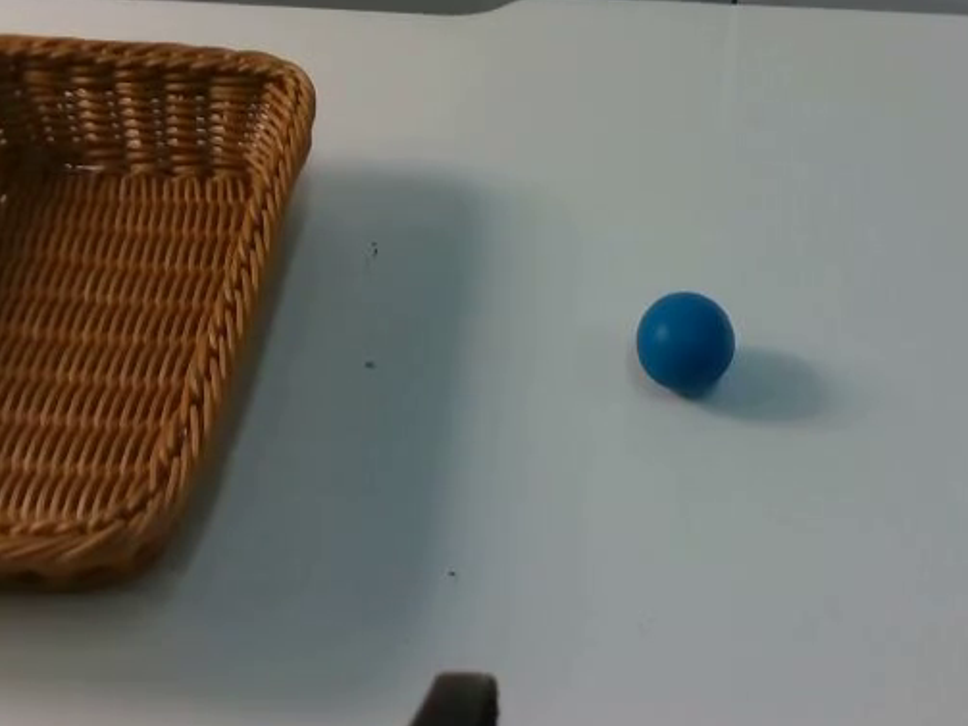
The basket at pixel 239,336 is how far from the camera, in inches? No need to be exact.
18
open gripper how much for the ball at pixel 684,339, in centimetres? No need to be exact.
4
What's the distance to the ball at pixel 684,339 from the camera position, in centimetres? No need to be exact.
48
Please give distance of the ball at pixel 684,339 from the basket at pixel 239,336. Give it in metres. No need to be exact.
0.18
